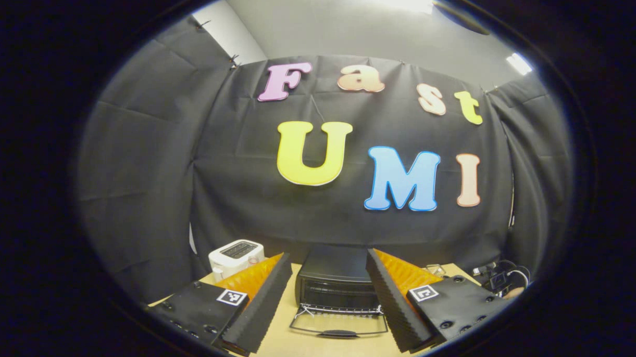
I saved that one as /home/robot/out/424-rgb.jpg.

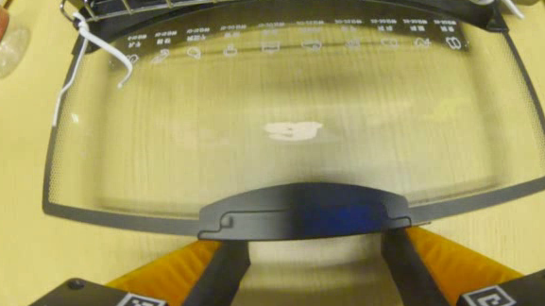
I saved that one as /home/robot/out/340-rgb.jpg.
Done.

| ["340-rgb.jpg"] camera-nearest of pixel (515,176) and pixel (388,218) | pixel (388,218) |
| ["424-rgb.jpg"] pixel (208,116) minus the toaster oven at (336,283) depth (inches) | 19.3 |
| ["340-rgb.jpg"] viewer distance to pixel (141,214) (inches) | 6.4 |
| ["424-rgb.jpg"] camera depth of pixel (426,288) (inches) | 2.2 |
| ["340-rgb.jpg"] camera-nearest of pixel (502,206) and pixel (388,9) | pixel (502,206) |
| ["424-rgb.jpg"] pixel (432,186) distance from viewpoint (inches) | 26.0 |
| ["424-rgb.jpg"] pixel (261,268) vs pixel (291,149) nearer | pixel (261,268) |
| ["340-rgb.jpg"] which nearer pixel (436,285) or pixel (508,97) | pixel (436,285) |
